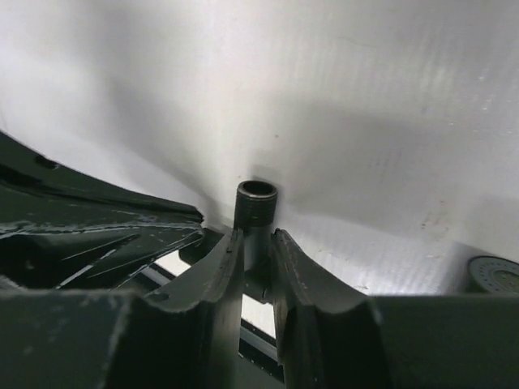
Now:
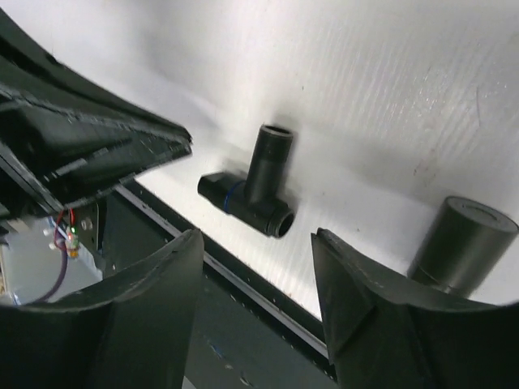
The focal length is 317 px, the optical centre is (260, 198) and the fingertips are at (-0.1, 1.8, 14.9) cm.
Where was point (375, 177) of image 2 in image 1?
[376, 231]
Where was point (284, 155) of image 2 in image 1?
[271, 216]
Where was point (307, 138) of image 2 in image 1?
[292, 191]
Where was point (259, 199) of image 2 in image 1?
[252, 266]
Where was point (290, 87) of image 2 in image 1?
[264, 135]
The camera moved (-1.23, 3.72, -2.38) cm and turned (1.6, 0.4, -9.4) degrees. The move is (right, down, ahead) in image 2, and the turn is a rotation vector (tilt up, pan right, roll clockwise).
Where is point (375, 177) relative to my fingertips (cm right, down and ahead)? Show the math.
Same point in image 1: (376, 231)
Lens distortion: small
Without the rotation = (376, 231) rotated by (-1.6, -0.4, 9.4) degrees = (366, 258)
Disparity in y = 258 - 177 = 81 px
Pixels from centre = 258 - 198 = 60 px
Depth = (focal length × move down - pixels from centre × move ahead) / disparity = (317 × 3.72 - 60 × (-2.38)) / 81 = (1179.24 - (-142.8)) / 81 = 1322.04 / 81 = 16.3 cm
Right of the camera = (x - centre x) × depth / focal length = (375 - 260) × 16.3 / 317 = 5.9 cm
Down from the camera = (y - centre y) × depth / focal length = (177 - 198) × 16.3 / 317 = -1.1 cm
From the fingertips = (right, down, depth) - fingertips = (5.9, -1.1, 16.3) - (-0.1, 1.8, 14.9) = (6.0, -2.9, 1.4) cm
Between the fingers? no
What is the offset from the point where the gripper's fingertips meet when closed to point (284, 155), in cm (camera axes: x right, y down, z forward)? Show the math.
Same point in image 1: (271, 216)
Lens distortion: small
Without the rotation = (271, 216) rotated by (-1.6, -0.4, 9.4) degrees = (265, 226)
Disparity in y = 226 - 155 = 71 px
Pixels from centre = 226 - 198 = 28 px
Depth = (focal length × move down - pixels from centre × move ahead) / disparity = (317 × 3.72 - 28 × (-2.38)) / 71 = (1179.24 - (-66.64)) / 71 = 1245.88 / 71 = 17.5 cm
Right of the camera = (x - centre x) × depth / focal length = (284 - 260) × 17.5 / 317 = 1.3 cm
Down from the camera = (y - centre y) × depth / focal length = (155 - 198) × 17.5 / 317 = -2.4 cm
From the fingertips = (right, down, depth) - fingertips = (1.3, -2.4, 17.5) - (-0.1, 1.8, 14.9) = (1.4, -4.2, 2.6) cm
Between the fingers? no
